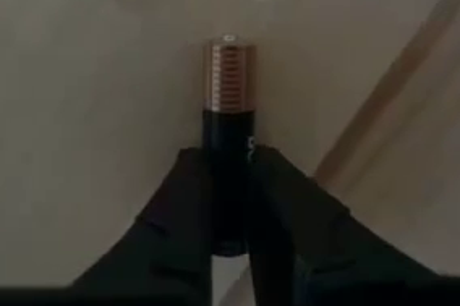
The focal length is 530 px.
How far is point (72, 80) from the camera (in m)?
0.107
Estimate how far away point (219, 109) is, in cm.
10.1
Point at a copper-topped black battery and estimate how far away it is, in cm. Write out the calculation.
Location: (229, 114)
Opposite edges: (229, 36), (229, 256)
Span in pixels = 256 − 36 = 220 px
Real span ≈ 4.1 cm
Depth = focal length × real span ÷ span in pixels = 530 × 4.1 ÷ 220 = 9.9 cm
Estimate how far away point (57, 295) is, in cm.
3.5
